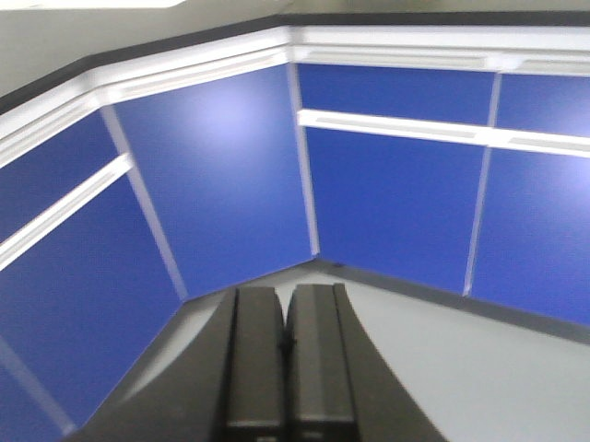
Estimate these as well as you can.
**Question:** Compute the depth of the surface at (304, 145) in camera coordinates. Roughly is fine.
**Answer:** about 1.02 m

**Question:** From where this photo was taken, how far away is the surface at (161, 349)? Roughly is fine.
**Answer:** about 1.12 m

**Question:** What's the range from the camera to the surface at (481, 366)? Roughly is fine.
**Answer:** about 1.00 m

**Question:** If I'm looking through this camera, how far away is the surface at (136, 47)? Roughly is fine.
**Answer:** about 0.80 m

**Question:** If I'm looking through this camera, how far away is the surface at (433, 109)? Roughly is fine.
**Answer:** about 0.85 m

